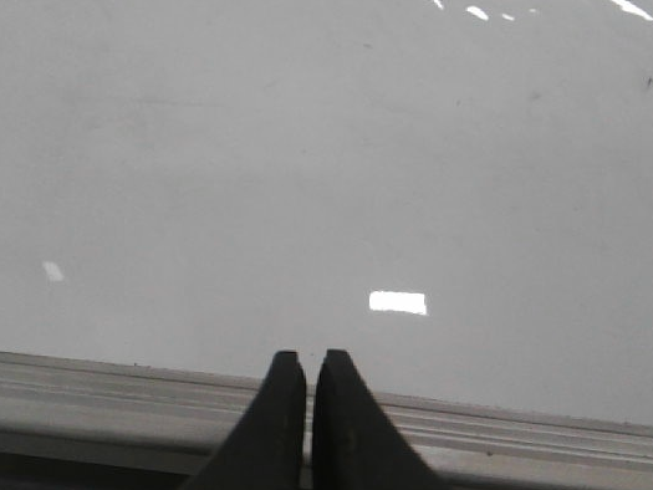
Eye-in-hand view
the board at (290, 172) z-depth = 19.2 cm
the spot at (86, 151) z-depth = 19.4 cm
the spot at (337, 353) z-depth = 11.1 cm
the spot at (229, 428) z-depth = 15.6 cm
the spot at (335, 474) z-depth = 8.1 cm
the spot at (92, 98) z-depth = 19.8 cm
